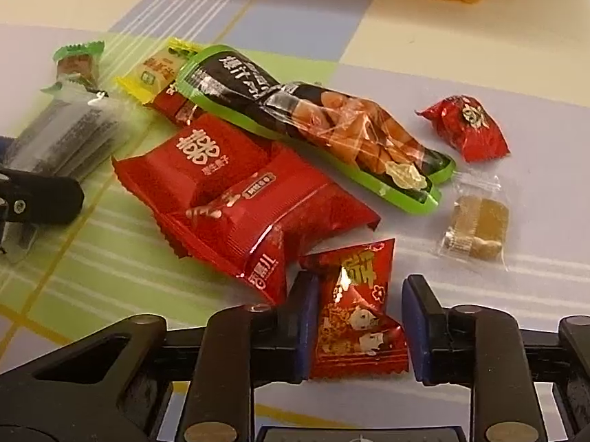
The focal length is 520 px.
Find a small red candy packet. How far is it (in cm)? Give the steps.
Location: (463, 124)
Edges: (440, 100), (498, 158)
Apparent size = √((498 - 440)² + (158 - 100)²) = 82 px
True size ≈ 3.5 cm
Distance from the camera = focal length · true size / apparent size = 520 · 3.5 / 82 = 22.2 cm
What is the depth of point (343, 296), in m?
0.144
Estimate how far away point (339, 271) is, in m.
0.156
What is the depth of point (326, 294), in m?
0.146
